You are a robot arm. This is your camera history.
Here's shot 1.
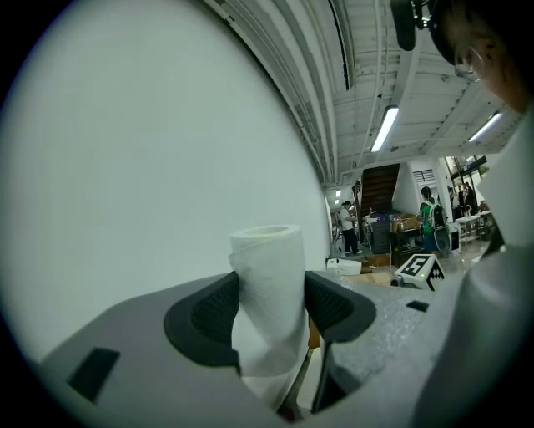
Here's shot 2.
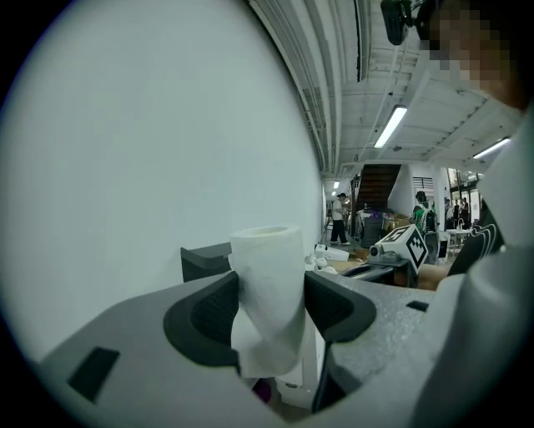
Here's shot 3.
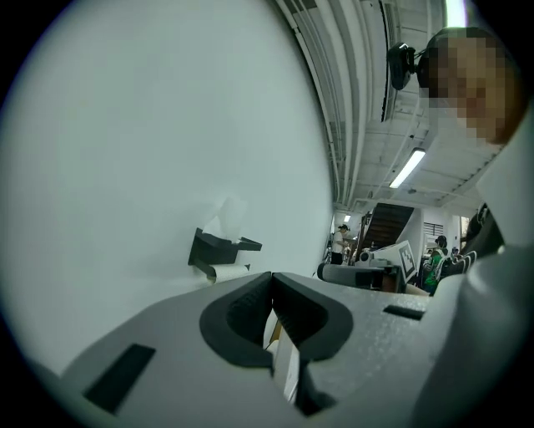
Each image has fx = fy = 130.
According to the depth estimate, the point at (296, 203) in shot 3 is 856 millimetres from the camera.
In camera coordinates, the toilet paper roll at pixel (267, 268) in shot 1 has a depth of 73 millimetres.
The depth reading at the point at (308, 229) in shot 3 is 1264 millimetres.
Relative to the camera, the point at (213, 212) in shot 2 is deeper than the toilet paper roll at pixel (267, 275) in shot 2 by 235 millimetres.
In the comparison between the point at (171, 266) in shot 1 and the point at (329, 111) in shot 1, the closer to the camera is the point at (171, 266) in shot 1.
